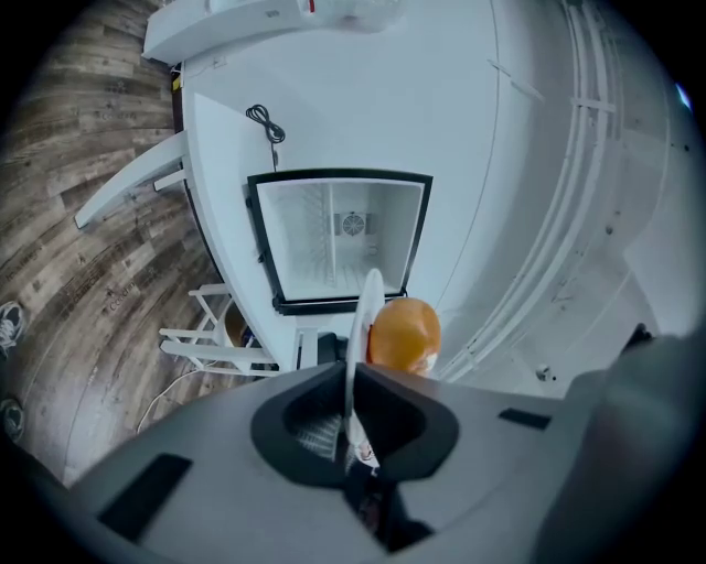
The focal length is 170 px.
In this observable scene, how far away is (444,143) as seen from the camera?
76.9 cm

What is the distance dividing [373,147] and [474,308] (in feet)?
7.523

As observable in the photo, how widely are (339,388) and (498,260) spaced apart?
2.112 metres

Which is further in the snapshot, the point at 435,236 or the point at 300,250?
the point at 435,236

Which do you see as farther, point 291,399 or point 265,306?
point 265,306

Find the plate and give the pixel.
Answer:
[364, 320]

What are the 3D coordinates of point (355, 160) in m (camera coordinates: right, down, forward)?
(0.016, -0.572, 0.676)

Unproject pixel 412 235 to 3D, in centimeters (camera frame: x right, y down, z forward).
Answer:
(17.6, -13.9, 46.5)

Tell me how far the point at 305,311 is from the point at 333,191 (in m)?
0.433

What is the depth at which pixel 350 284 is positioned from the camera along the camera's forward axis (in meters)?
0.619

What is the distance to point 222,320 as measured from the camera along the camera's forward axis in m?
0.657

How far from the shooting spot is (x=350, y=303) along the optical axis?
569mm

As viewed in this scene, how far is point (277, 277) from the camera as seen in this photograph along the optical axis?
0.492 meters

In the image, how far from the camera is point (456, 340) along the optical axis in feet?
7.992

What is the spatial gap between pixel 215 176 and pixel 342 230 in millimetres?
466

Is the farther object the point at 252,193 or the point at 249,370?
the point at 249,370

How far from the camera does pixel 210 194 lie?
22.2 cm

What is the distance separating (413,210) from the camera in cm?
43.6

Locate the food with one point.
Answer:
(404, 334)
